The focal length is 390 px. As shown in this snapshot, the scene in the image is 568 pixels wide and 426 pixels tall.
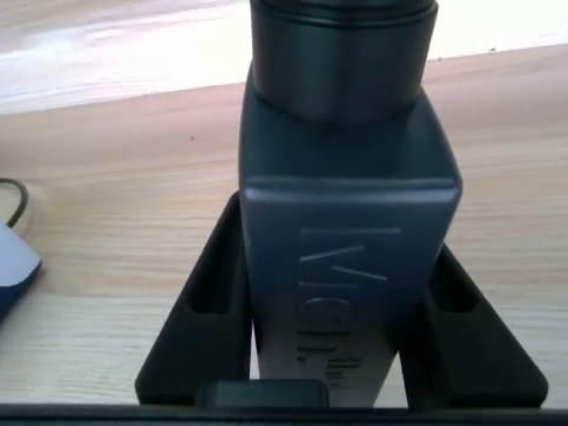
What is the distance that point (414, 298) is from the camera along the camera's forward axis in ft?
0.254

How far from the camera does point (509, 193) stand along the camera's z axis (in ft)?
0.738

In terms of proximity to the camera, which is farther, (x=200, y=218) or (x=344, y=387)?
(x=200, y=218)

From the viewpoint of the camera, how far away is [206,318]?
7.7cm

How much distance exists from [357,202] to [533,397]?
1.74 inches

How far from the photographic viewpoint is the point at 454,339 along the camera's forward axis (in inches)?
2.87

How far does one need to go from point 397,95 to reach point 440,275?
47 millimetres

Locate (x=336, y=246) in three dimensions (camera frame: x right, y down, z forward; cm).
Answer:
(0.9, 0.6, 6.7)

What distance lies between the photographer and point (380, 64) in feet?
0.197

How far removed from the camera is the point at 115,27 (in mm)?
403

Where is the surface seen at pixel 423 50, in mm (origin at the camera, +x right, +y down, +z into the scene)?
(23, -27, 63)

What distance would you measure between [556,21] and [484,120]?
13.0 cm

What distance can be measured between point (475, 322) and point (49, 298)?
0.245 meters

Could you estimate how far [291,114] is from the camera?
68 millimetres

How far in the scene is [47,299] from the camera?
237mm

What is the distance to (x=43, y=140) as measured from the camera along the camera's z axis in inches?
17.49

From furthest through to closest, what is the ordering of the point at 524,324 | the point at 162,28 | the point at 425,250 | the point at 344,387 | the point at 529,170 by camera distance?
the point at 162,28 > the point at 529,170 > the point at 524,324 > the point at 344,387 > the point at 425,250

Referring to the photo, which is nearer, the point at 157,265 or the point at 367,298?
the point at 367,298

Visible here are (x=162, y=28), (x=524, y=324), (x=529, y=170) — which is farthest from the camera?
(x=162, y=28)

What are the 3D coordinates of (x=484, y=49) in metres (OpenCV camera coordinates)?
(0.192, -0.156, 0.357)

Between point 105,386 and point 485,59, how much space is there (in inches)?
16.02

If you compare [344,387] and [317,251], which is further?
[344,387]

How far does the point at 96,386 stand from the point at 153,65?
1.151 ft
